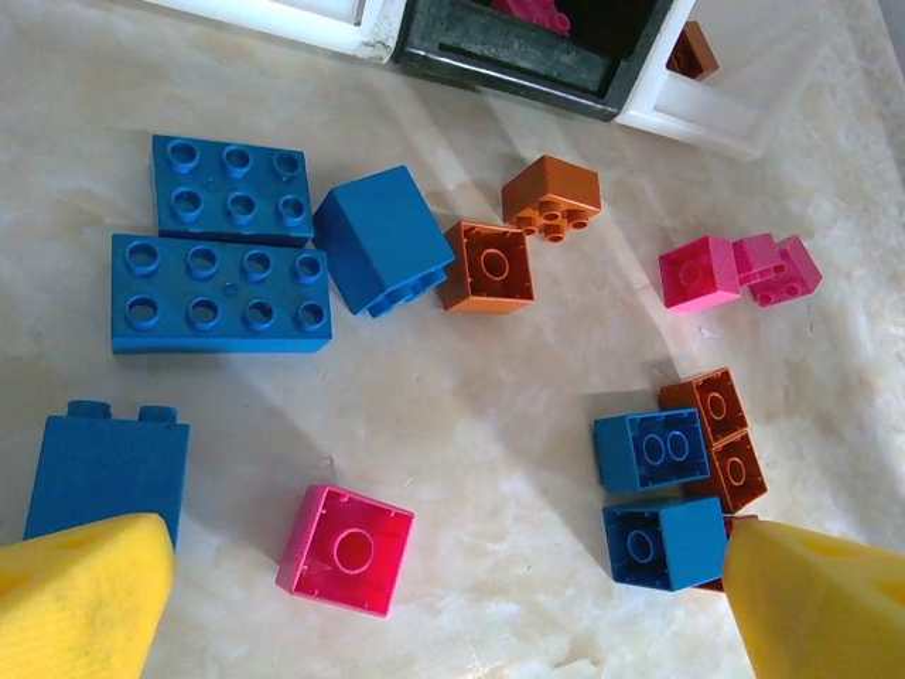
Q: To shove the blue lego at (105, 467) toward the middle of the image, which side of it do you press on, right or left?
A: left
Q: Which piece, left or right, would the orange lego at (552, 198) land in if the picture were sliced top to bottom at a point between the orange lego at (552, 198) and the blue brick at (388, 251)?
A: right
Q: Which half, top or bottom, does the blue lego at (105, 467) occupy after the frame is given a three-quarter turn clockwise?
A: bottom
Q: Is it untrue that the orange lego at (552, 198) is not left of the blue brick at (388, 251)?
A: no
Q: A list sorted from nearest to farthest from the camera puts the blue lego at (105, 467) before the orange lego at (552, 198). Is that order wrong or correct?
A: correct
Q: Sorting by position in the frame with the highest in the image listed first, which of the orange lego at (552, 198) or the blue lego at (105, 467) comes first?
A: the orange lego
